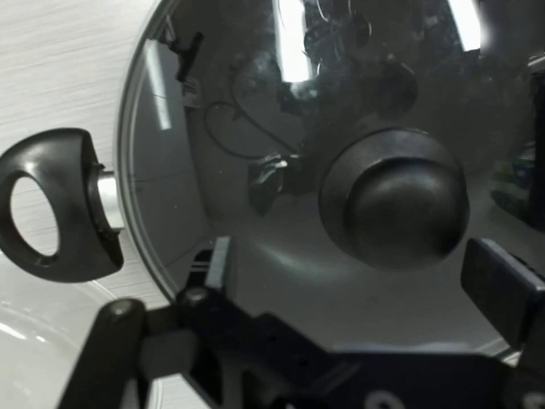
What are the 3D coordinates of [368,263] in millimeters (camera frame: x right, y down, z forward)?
(37, 23, 162)

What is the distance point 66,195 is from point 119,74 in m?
0.11

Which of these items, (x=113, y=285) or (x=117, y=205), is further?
(x=113, y=285)

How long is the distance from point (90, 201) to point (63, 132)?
1.45 inches

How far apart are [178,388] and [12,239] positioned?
9.15 inches

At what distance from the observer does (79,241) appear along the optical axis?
0.22 m

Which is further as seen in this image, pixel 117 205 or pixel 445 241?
pixel 117 205

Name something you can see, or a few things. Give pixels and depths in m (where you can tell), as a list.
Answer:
- lid [274,193]
- dark knob [407,209]: 0.149 m

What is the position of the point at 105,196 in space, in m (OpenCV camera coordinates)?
(-0.087, -0.004, 0.217)

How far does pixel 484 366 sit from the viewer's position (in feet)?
0.31

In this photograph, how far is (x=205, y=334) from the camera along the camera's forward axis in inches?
3.99

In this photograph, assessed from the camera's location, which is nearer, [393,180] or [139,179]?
[393,180]

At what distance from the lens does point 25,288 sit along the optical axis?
1.039 ft

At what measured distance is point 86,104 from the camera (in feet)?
0.95

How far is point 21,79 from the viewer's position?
28.3 cm

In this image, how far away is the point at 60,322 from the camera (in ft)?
1.04

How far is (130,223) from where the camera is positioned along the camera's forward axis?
0.21 meters

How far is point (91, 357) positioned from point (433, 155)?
0.13 meters
